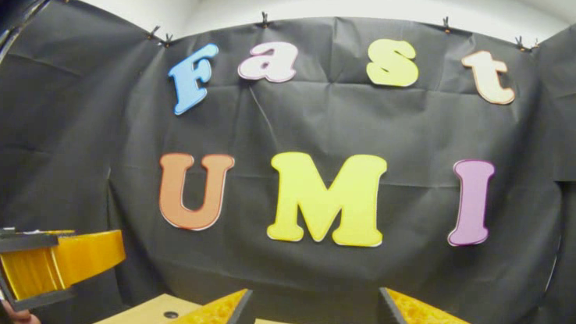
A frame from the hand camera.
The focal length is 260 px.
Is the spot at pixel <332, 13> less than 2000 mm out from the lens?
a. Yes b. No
a.

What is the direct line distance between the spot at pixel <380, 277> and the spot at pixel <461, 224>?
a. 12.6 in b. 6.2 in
a.

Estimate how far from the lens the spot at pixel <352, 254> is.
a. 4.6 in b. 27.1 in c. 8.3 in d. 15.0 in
b.

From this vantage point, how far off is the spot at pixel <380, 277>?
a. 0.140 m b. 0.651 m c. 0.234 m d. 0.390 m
b.

